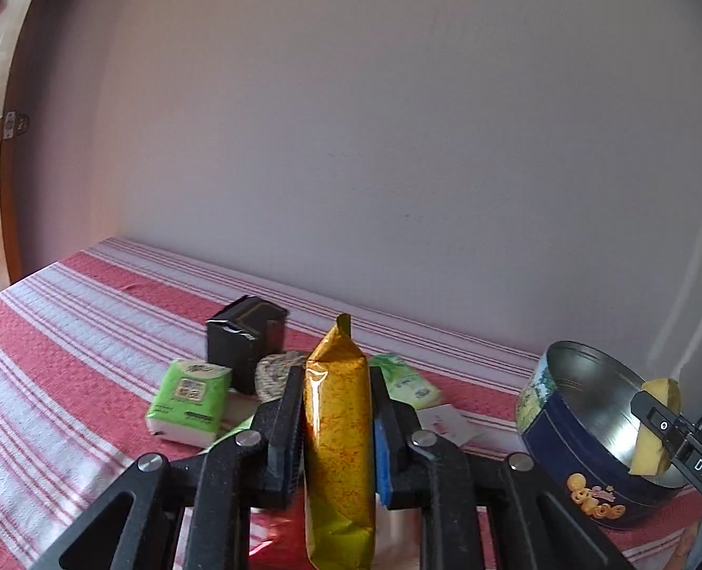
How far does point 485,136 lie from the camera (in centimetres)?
34.8

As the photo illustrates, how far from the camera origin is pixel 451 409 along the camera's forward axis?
0.859ft

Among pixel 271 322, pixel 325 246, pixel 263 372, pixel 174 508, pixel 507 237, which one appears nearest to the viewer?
pixel 174 508

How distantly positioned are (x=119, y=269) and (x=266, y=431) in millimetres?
422

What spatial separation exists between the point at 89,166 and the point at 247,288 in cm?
47.0

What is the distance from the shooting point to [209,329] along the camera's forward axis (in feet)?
0.790

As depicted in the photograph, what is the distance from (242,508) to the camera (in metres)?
0.059

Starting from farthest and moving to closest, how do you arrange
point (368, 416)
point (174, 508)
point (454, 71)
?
point (454, 71)
point (368, 416)
point (174, 508)

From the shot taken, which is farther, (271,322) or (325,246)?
(325,246)

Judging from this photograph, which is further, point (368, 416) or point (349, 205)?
point (349, 205)

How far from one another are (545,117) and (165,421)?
498 millimetres

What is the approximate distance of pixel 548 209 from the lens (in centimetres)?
35.9

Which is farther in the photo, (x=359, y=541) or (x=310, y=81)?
(x=310, y=81)

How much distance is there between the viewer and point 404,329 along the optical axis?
17.14 inches

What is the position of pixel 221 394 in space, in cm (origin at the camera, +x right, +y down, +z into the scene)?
(-9.4, 8.0, 21.5)

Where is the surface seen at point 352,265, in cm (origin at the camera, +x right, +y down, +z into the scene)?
(0.2, -2.7, 44.3)

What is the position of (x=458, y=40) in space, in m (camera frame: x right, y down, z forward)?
(0.140, -0.305, 0.307)

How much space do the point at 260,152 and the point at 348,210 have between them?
150mm

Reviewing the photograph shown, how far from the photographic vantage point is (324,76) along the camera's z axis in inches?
14.15

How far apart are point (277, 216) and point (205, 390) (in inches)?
11.37

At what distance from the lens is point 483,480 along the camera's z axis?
6.6cm

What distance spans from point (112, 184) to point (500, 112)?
657 mm

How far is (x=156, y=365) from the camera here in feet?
0.812
